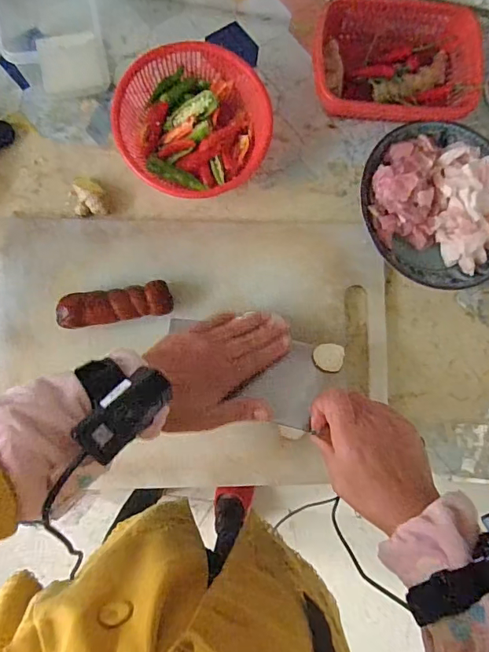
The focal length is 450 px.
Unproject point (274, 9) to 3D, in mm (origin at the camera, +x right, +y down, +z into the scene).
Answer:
(37, -386, 555)

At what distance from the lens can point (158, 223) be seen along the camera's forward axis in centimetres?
53.7

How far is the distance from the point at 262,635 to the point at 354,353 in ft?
0.986

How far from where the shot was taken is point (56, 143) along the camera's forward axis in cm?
54.5

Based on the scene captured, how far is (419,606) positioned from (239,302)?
331mm

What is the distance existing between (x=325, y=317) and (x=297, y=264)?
2.85 inches

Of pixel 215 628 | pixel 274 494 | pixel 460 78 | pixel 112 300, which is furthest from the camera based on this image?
pixel 274 494

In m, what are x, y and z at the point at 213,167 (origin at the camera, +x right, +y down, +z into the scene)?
(-0.036, -0.184, 0.529)

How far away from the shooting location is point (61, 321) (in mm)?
479

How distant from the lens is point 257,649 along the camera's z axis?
0.386m

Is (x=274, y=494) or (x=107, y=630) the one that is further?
(x=274, y=494)

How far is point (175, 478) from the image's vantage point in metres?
0.506

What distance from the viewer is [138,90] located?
0.527 m

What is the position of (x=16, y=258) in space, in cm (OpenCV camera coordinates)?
(-25.6, -7.6, 51.1)

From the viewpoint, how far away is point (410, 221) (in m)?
0.519

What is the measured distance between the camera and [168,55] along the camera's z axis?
20.62 inches

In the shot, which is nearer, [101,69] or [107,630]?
[107,630]

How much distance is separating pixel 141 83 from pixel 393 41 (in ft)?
0.982

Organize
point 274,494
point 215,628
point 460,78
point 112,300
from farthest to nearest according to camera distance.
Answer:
point 274,494 > point 460,78 > point 112,300 > point 215,628

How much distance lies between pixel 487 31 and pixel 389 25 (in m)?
0.125

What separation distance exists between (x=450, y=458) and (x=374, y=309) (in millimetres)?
200

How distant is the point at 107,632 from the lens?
39.7cm
